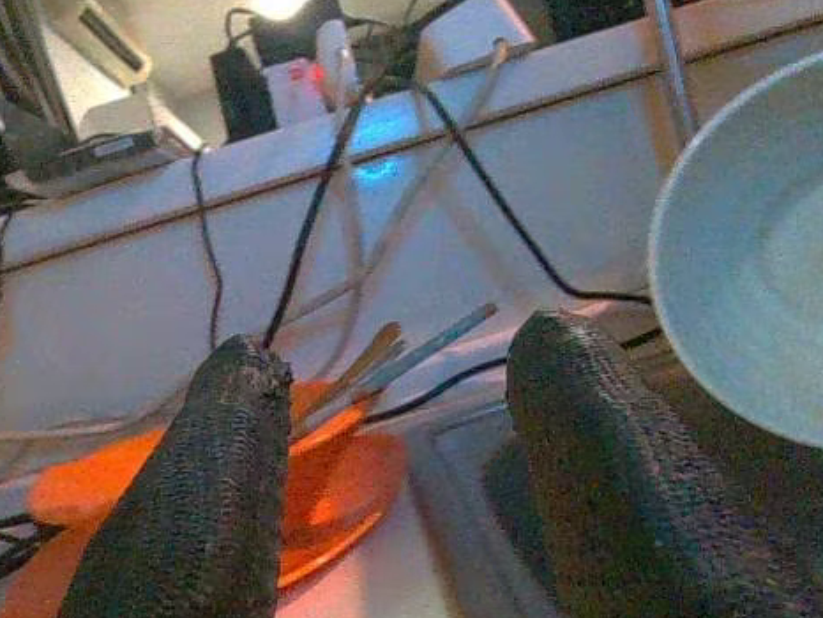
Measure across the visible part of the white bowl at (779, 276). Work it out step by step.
Actual size: about 14.9 cm
Opposite edges: (779, 71), (779, 433)
Apparent size = 433 - 71 = 362 px
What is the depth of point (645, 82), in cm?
53.8
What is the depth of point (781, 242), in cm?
33.7
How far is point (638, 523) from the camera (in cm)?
6.4
